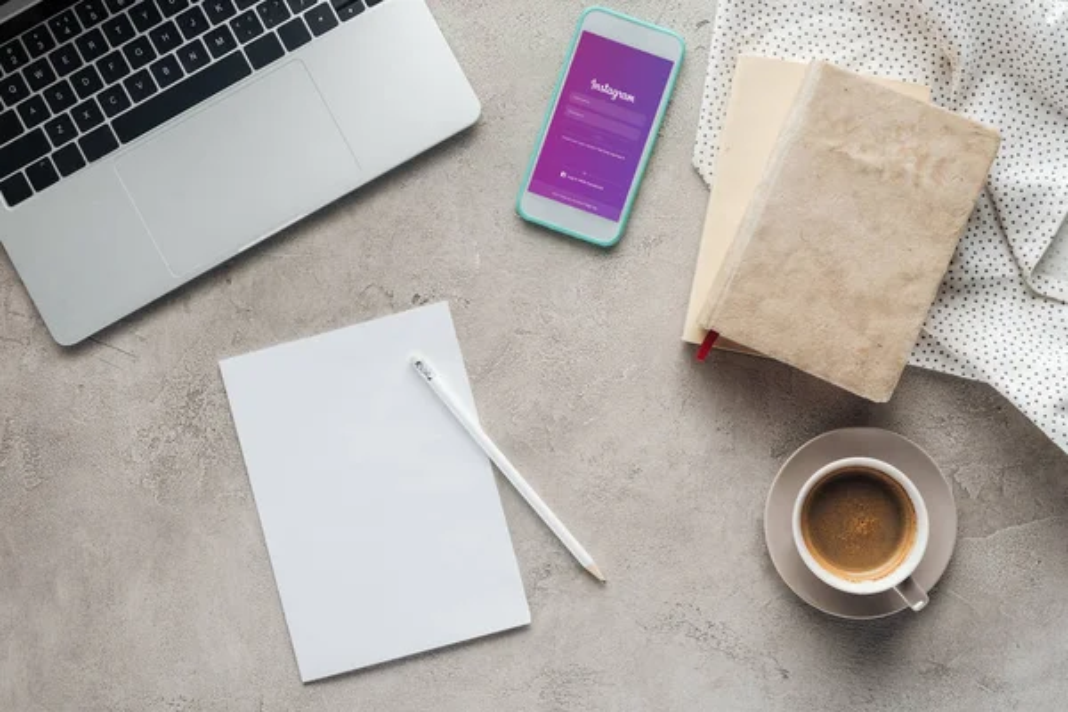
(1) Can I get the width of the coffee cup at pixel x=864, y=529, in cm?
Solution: 8.5 cm.
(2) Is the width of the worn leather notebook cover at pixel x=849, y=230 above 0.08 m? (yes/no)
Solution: Yes.
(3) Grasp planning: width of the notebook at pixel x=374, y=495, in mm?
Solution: 148 mm.
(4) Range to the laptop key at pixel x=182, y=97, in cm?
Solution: 102.0 cm.
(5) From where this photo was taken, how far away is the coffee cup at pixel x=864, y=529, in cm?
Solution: 104.0 cm.
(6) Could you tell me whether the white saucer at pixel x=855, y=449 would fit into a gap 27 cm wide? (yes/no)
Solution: Yes.
